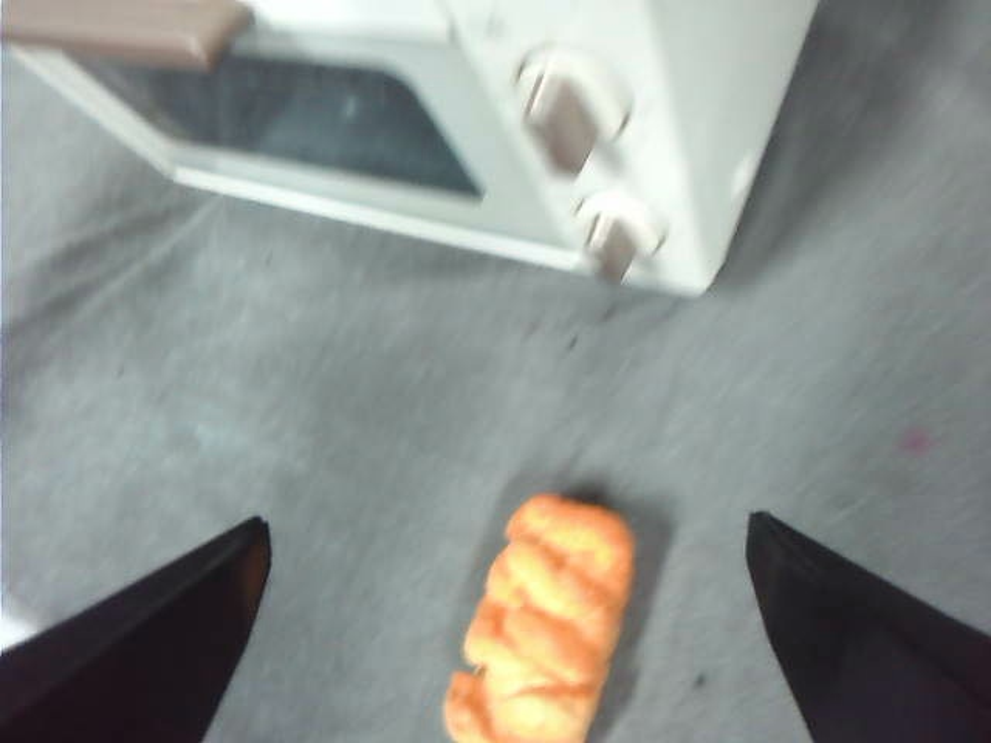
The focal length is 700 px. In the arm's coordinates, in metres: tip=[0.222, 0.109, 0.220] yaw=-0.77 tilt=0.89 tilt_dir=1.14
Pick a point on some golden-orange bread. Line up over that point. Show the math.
Golden-orange bread: at (542, 635)
Spot straight below the gripper: (688, 639)
Gap right in the image ~ -0.050 m
Gap up in the image ~ -0.001 m
Image right, in the arm's axes = (cos(yaw), sin(yaw)) = (cos(-0.77), sin(-0.77)) = (0.718, -0.696)
Image up, in the arm's axes = (-sin(yaw), cos(yaw)) = (0.696, 0.718)
Move = gap right * image right + gap up * image up = -0.050 * (0.718, -0.696) + (-0.001) * (0.696, 0.718) = (-0.037, 0.034) m
Target = tip + move = (0.222, 0.109) + (-0.037, 0.034) = (0.185, 0.143) m
Length of the move = sqrt((-0.037)**2 + 0.034**2) = 0.050 m
Lined up already (within 0.02 m)? 0.050 >= 0.02, so no
